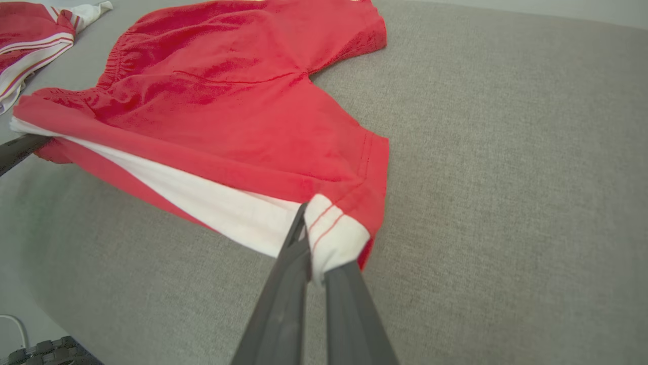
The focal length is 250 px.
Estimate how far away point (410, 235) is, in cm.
17.2
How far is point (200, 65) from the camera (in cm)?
25.8
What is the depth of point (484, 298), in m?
0.151
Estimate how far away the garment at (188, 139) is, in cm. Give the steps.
Real span ~ 28.4 cm
Endpoints: (54, 139), (386, 139)
Apparent span = 386 - 54 = 332 px
Depth = focal length * real span / apparent span = 250 * 28.4 / 332 = 21.4 cm
